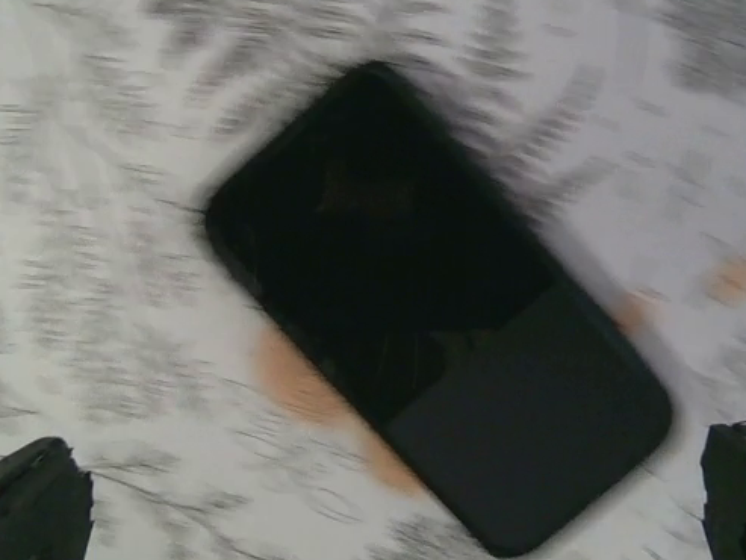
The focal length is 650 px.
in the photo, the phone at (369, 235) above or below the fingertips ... above
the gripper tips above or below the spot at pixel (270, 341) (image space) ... below
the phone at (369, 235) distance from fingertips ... 9.7 cm
